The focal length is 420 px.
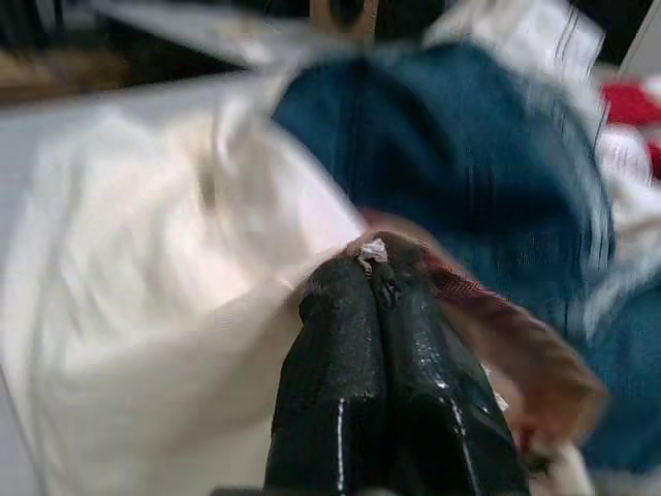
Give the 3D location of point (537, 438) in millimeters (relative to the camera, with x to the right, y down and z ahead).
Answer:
(46, 43, 97)

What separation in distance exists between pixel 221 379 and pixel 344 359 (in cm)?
5.5

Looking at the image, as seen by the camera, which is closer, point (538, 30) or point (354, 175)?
point (354, 175)

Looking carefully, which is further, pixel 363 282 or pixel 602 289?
pixel 602 289

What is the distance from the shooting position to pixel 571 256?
19.4cm

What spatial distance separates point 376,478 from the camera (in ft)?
0.199

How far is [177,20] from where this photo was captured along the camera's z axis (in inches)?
36.01

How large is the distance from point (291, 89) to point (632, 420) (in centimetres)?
23.0

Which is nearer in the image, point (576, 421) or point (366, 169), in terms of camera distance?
point (576, 421)

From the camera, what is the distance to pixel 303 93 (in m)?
0.239

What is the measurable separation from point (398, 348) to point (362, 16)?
39.17 inches

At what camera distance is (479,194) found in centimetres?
18.6

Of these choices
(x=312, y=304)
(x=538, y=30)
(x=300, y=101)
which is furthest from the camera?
(x=538, y=30)

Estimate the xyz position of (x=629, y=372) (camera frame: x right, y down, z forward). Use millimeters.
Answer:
(118, 48, 169)

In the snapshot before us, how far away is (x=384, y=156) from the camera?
20.5 cm

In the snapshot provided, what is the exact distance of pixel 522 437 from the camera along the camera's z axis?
98 mm

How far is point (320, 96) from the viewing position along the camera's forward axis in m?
0.232

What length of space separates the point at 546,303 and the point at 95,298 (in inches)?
7.53

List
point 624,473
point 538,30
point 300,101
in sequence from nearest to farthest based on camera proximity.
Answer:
point 624,473 → point 300,101 → point 538,30

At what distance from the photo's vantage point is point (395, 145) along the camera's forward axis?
201 millimetres

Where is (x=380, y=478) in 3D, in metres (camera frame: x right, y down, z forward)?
(0.007, 0.033, 0.061)

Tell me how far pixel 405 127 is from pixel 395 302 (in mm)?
141
